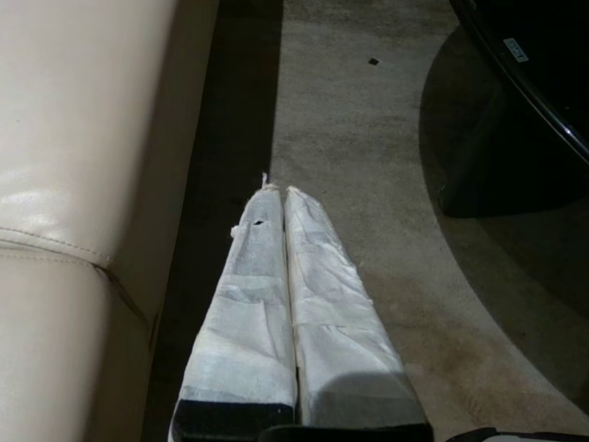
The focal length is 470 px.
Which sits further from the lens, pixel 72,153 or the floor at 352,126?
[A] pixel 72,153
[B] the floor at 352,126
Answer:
B
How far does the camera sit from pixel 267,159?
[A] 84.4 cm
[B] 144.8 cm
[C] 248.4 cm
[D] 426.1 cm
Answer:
A
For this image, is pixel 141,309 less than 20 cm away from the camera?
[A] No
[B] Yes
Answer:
A
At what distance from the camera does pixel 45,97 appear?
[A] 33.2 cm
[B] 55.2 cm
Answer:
A
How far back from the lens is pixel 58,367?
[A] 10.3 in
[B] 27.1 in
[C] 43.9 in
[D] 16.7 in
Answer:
A
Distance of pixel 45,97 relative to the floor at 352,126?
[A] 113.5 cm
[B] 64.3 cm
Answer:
B
